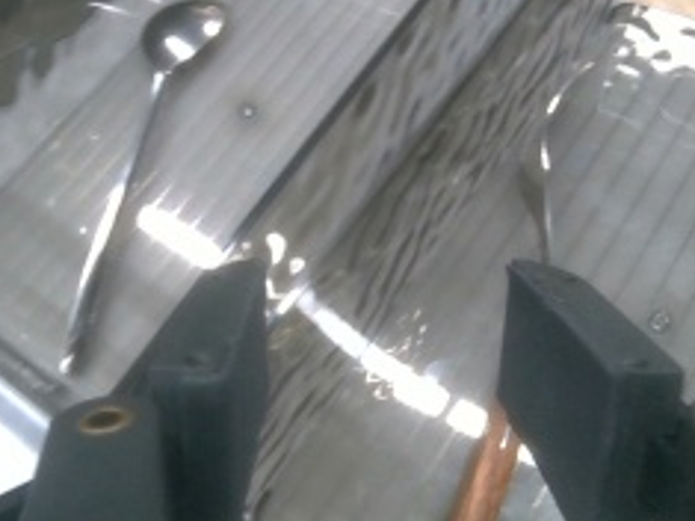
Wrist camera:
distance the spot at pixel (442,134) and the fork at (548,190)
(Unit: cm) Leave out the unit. 7.8
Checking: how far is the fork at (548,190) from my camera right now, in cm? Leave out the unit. 23.7
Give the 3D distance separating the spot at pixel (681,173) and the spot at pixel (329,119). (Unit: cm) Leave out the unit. 14.2
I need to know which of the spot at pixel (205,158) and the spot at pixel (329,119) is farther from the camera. spot at pixel (205,158)
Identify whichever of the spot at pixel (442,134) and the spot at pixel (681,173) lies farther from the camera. spot at pixel (681,173)
